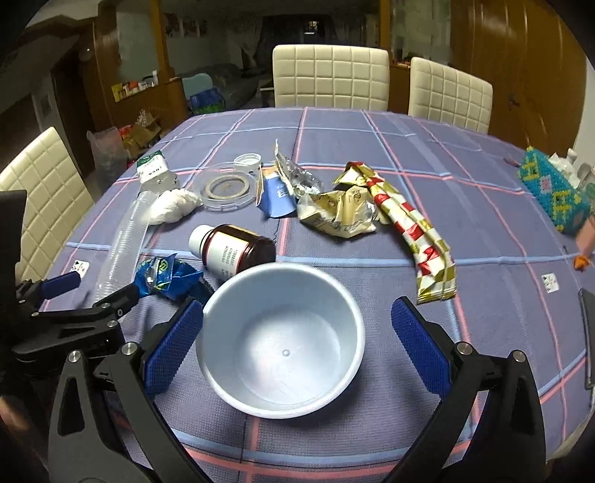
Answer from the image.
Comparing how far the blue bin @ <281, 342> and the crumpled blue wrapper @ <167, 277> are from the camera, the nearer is the blue bin.
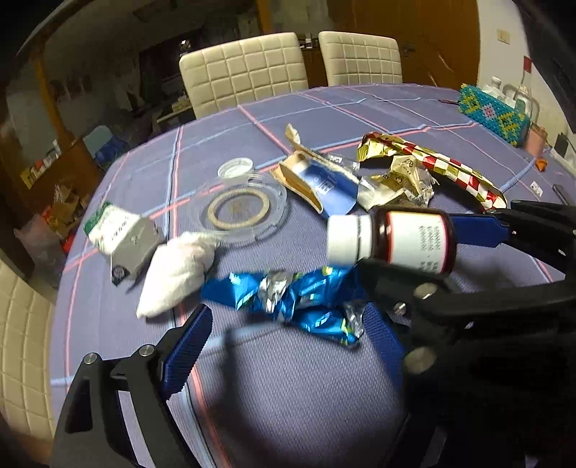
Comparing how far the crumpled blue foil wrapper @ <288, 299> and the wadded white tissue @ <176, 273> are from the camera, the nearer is the crumpled blue foil wrapper.
